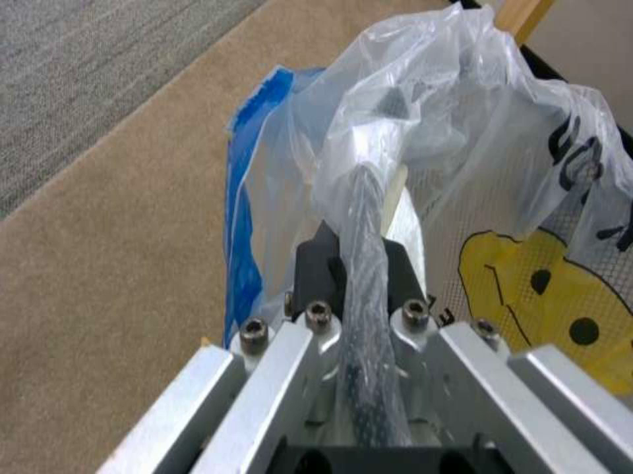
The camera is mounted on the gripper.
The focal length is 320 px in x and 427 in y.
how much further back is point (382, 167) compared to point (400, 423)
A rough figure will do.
3 centimetres, approximately.
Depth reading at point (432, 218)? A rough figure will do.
Roughly 20 centimetres from the viewpoint.
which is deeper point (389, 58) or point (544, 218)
Point (544, 218) lies farther out.
